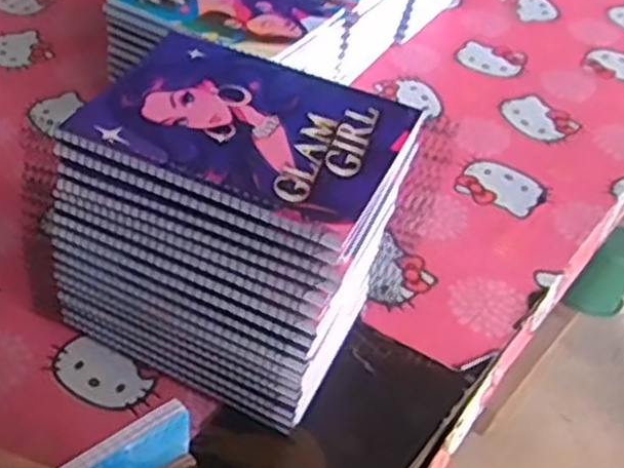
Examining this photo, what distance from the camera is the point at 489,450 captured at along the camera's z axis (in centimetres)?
173.9

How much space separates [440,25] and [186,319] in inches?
27.50

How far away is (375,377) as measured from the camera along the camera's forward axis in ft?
2.073

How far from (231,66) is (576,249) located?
396 mm

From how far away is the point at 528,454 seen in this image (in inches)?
69.10

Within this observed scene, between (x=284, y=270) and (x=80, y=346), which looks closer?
(x=284, y=270)

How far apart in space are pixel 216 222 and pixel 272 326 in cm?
7.9

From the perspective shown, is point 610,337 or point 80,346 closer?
point 80,346

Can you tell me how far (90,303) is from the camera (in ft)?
1.867

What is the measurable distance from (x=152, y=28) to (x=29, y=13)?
12.00 inches

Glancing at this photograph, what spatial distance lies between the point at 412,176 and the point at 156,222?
19.8cm

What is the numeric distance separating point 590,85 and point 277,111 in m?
0.618

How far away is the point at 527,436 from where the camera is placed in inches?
70.34

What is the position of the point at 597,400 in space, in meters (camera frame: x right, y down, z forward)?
(0.629, 0.372, 1.923)

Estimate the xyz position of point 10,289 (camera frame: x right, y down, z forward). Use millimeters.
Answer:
(-250, 47, 629)

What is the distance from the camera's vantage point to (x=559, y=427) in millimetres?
1838

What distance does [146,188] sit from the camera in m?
0.478

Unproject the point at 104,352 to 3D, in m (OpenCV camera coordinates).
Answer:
(-0.162, 0.092, 0.600)

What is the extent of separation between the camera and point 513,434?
5.862 feet

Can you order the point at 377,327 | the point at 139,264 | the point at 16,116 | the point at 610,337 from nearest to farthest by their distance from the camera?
the point at 139,264
the point at 377,327
the point at 16,116
the point at 610,337

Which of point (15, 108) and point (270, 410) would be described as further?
point (15, 108)

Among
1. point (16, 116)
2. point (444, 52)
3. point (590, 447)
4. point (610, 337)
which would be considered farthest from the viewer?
point (610, 337)

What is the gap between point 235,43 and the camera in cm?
74.3
